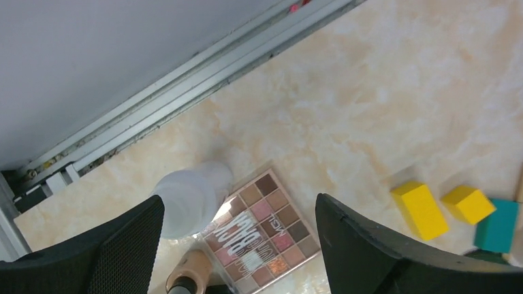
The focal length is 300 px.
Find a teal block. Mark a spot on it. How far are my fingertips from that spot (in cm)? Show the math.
Where the fingertips would meet: pixel (239, 201), depth: about 14.9 cm
Teal block: pixel (496, 228), depth: about 27.7 cm
Ahead = object depth - fingertip depth = 27.7 - 14.9 = 12.8 cm
Right of the fingertips: about 24.5 cm
Down from the fingertips: about 4.3 cm
Straight-line distance = sqrt(ahead^2 + right^2 + down^2) = sqrt(12.8^2 + 24.5^2 + 4.3^2) = 28.0 cm
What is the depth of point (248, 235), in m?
0.30
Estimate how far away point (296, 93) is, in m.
0.30
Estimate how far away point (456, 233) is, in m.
0.29
